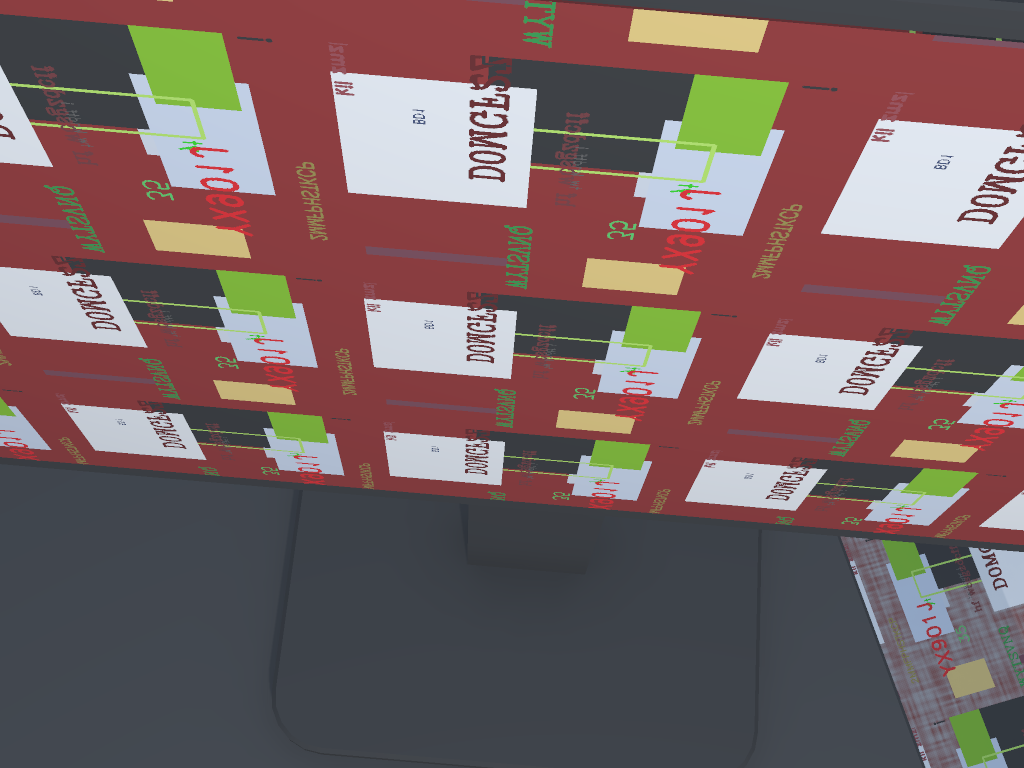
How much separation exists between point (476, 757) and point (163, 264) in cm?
34.8

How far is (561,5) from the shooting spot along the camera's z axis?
257mm

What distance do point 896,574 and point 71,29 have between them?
141.8 cm

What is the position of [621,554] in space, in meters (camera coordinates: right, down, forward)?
(0.051, 0.080, 0.686)

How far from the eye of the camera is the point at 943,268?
1.113ft

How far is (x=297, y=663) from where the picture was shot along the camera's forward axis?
0.662 meters

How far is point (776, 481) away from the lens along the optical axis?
497mm

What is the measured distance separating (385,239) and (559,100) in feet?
0.253

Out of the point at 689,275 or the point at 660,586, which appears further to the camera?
the point at 660,586

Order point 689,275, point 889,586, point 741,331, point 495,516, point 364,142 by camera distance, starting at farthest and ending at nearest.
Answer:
point 889,586 > point 495,516 > point 741,331 > point 689,275 > point 364,142

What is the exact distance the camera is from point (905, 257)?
33.6 cm

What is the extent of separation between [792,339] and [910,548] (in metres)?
1.269

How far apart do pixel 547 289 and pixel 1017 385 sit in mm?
136

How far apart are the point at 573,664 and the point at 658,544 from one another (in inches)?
2.74

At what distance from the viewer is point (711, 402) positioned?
0.432 metres

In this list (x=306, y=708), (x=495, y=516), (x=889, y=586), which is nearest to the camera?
(x=495, y=516)

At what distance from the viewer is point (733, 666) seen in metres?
0.669

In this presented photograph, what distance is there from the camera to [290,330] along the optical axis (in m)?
0.406

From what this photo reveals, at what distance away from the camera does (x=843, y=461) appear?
472 millimetres

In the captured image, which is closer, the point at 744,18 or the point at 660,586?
the point at 744,18

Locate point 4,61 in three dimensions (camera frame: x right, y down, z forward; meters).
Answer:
(-0.100, -0.063, 0.288)

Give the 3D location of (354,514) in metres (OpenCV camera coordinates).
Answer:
(-0.074, 0.061, 0.688)
